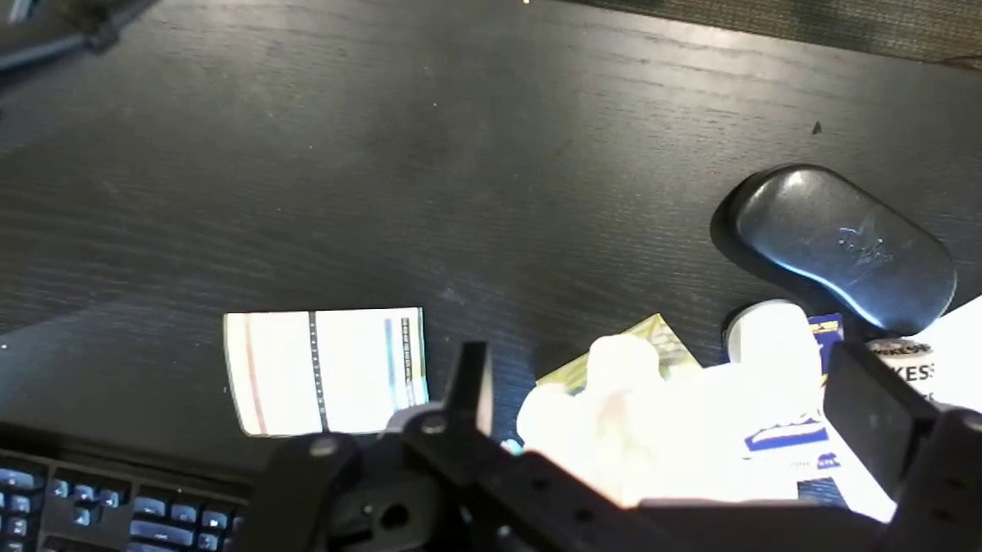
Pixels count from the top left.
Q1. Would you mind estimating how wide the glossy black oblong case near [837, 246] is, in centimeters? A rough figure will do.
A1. 7

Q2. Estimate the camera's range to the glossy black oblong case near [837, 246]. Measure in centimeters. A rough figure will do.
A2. 43

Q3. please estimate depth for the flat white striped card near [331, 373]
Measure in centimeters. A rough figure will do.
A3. 48

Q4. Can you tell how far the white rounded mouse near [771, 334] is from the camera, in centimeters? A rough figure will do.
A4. 46

